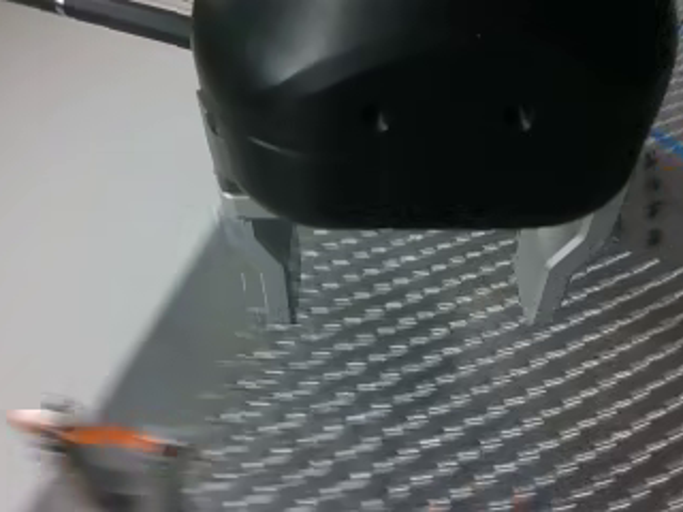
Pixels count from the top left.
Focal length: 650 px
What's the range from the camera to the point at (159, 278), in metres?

Somewhere near 0.384 metres.

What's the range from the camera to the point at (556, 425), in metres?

Somewhere near 0.342 metres.

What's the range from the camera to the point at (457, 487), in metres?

Somewhere near 0.313 metres.

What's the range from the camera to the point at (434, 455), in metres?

Somewhere near 0.322 metres.

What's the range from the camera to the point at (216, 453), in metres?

Somewhere near 0.309 metres.

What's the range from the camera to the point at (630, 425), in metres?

Somewhere near 0.349 metres.

